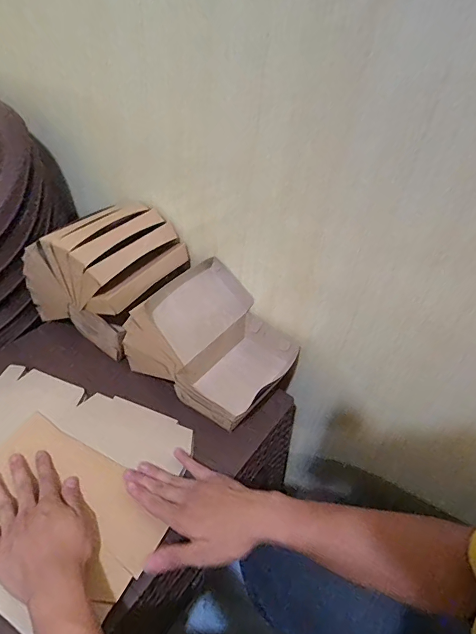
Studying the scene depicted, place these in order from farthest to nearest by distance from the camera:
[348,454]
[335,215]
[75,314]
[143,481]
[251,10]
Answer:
1. [348,454]
2. [75,314]
3. [335,215]
4. [143,481]
5. [251,10]

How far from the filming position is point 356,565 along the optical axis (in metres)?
0.41

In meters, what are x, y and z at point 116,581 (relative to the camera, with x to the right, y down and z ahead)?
(-0.131, 0.286, 0.435)

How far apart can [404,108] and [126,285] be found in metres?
0.43

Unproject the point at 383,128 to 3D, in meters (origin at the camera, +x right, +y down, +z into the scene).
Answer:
(0.173, -0.222, 0.476)

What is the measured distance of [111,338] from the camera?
0.64 metres

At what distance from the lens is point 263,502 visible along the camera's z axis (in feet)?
1.44

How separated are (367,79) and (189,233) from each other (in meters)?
0.35

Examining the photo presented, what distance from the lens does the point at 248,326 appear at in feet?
2.30

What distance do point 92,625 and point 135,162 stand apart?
0.62 metres

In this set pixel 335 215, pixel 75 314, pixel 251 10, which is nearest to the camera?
pixel 251 10

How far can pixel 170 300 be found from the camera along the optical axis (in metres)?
0.60

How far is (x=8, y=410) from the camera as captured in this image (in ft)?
1.92

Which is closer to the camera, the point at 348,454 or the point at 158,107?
the point at 158,107

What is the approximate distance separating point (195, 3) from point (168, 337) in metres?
0.42

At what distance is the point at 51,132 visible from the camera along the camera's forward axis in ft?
2.56

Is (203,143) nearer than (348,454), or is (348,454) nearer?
(203,143)

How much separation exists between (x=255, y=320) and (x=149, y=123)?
354 mm

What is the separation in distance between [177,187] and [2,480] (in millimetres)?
484

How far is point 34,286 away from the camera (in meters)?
0.69

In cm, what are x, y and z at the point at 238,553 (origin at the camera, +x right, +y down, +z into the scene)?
(0.0, 24.3, 41.4)

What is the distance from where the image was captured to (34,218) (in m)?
0.70

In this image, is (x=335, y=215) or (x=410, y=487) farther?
(x=410, y=487)
